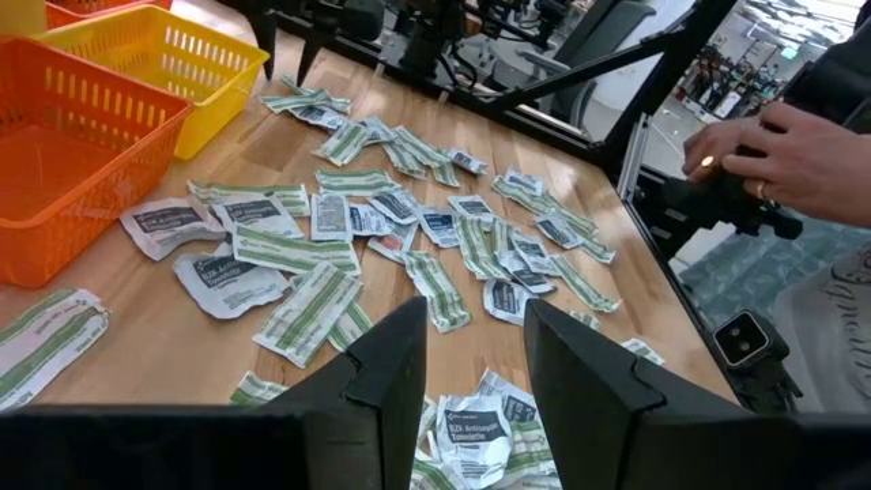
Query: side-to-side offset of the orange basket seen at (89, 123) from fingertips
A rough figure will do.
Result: left: 26 cm
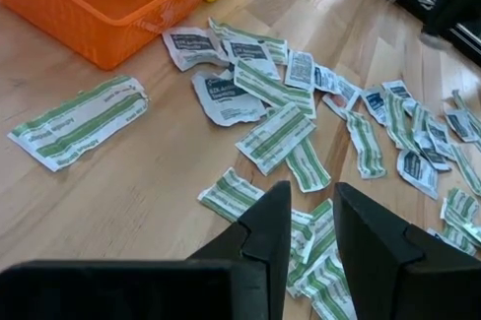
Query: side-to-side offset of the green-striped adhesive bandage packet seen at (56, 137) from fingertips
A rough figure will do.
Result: left: 15 cm
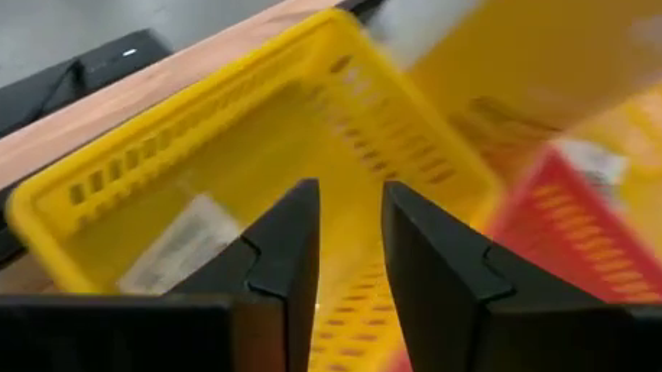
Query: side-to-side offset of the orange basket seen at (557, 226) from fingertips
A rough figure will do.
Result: right: 12 cm
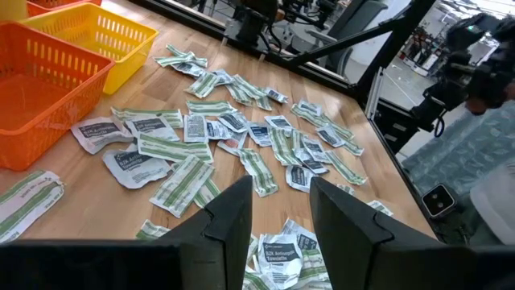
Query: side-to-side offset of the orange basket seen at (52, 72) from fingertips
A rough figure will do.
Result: left: 26 cm
